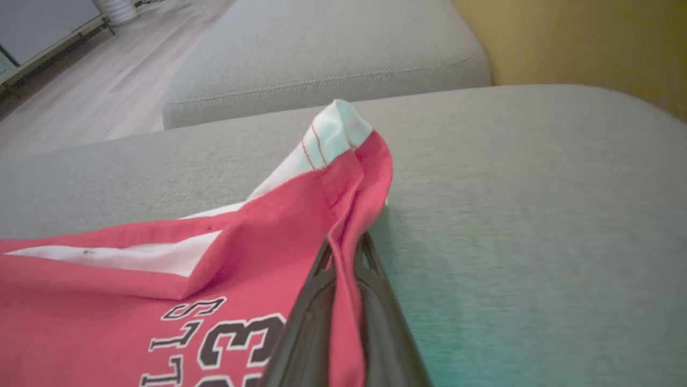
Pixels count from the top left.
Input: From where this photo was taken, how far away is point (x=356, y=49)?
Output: 38.8 cm
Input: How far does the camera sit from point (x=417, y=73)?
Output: 37.2 cm
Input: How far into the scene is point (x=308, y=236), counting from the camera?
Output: 11.6 cm
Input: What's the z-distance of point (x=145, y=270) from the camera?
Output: 12.7 cm
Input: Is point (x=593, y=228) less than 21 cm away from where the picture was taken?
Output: Yep
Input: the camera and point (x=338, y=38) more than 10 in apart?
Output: Yep
